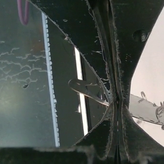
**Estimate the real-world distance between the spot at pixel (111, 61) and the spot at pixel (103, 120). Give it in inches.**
Roughly 1.3 in in a straight line.

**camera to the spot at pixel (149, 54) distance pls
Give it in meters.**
0.440 m.

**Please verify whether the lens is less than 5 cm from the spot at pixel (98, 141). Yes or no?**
No.

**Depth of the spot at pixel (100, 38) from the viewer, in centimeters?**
About 9.6 cm from the camera.

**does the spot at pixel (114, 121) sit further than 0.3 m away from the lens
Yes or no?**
No.

